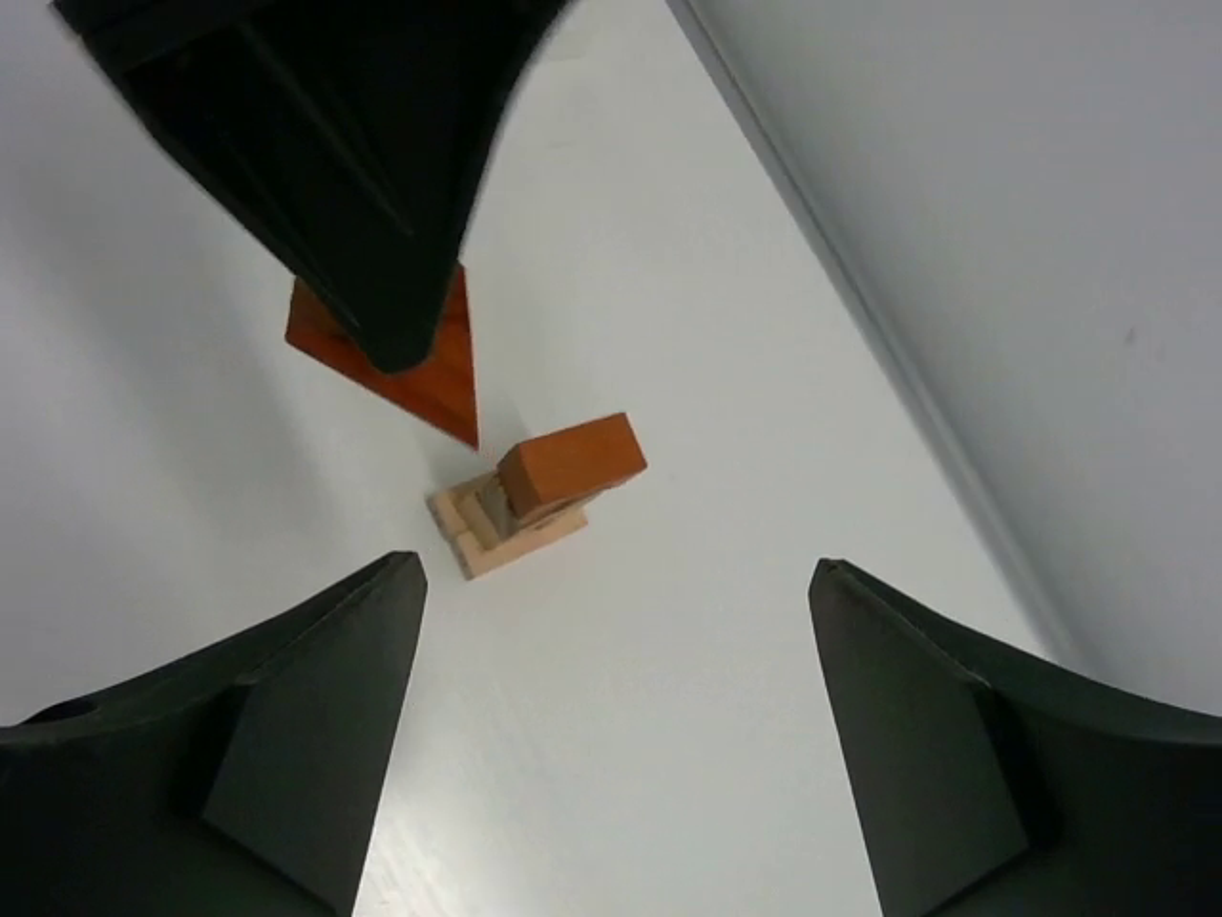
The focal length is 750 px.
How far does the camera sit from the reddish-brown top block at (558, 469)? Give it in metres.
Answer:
0.33
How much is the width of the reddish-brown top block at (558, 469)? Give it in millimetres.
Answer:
32
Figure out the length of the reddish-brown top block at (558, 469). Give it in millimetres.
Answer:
64
